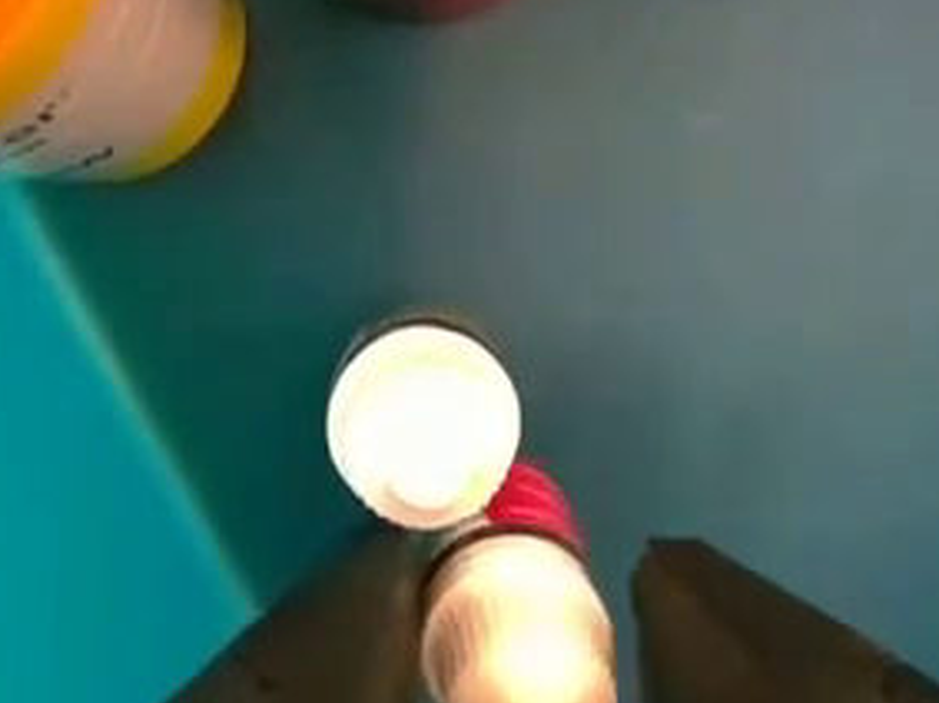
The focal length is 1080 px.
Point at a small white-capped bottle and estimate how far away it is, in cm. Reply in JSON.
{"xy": [419, 399], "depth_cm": 9.0}
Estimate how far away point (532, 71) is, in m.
0.125
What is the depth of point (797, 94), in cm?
12.7
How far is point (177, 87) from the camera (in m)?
0.098
